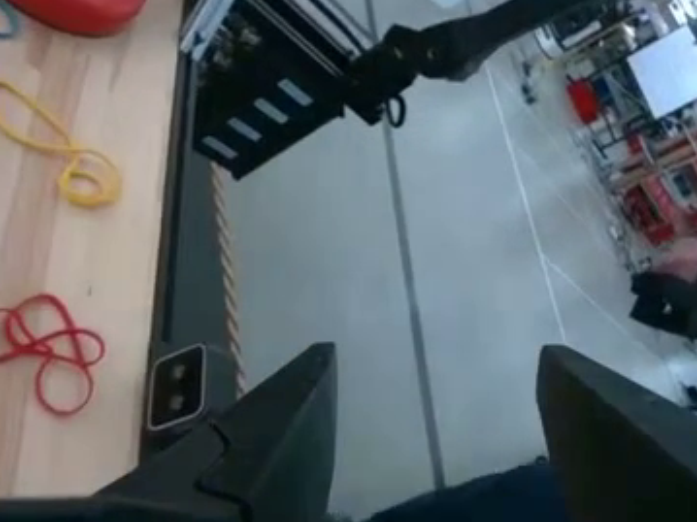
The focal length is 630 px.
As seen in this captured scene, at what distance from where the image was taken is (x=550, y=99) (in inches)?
201.37

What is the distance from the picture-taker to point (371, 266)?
225.4cm

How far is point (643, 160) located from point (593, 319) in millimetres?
1421

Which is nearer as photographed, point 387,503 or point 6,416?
point 6,416

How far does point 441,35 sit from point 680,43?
4.458 meters

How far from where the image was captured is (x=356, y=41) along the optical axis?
0.772m

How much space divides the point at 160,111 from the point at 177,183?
2.43 inches

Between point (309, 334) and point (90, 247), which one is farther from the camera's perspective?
point (309, 334)

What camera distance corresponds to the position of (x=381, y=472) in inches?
71.87

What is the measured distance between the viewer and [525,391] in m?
2.806

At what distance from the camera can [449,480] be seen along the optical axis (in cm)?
207.1

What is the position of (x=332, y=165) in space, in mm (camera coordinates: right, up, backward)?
(-54, 352, -2338)

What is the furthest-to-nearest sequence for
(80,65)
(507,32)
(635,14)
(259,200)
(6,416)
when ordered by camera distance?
1. (635,14)
2. (259,200)
3. (507,32)
4. (80,65)
5. (6,416)

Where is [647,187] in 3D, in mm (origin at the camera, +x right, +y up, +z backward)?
(2247, 554, -4587)

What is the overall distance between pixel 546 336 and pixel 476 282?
67.3 cm

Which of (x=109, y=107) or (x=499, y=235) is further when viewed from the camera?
(x=499, y=235)

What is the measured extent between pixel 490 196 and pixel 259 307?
2126 millimetres

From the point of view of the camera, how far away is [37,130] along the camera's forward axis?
392 millimetres

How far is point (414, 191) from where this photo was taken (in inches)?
109.68

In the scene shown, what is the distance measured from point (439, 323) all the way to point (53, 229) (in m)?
2.173

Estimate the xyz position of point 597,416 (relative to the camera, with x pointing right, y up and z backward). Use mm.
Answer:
(33, -21, -81)

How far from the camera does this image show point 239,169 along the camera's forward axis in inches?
31.13

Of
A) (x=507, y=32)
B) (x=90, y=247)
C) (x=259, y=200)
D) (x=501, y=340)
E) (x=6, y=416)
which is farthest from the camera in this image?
(x=501, y=340)
